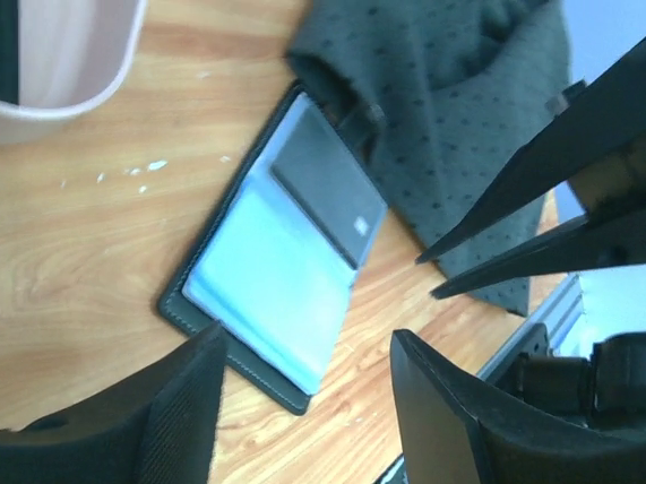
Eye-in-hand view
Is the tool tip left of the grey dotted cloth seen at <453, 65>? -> yes
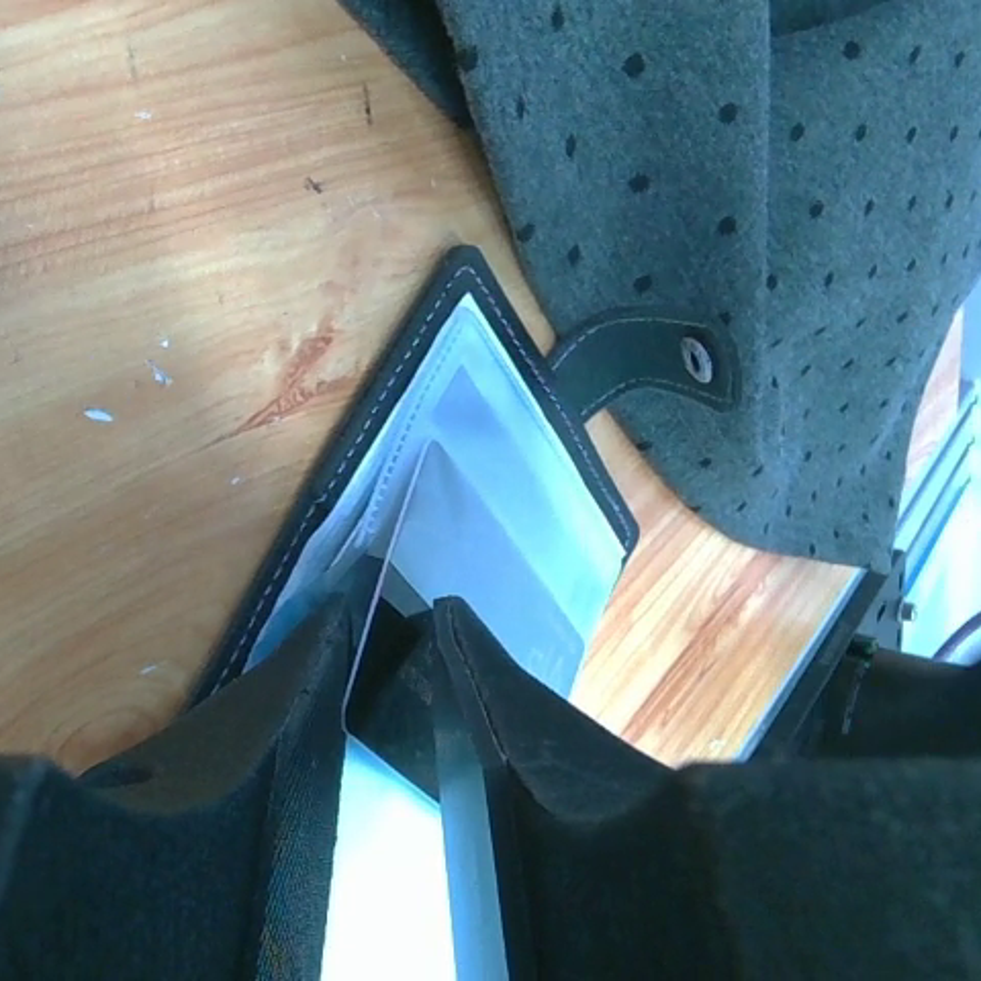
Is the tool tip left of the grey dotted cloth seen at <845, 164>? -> yes
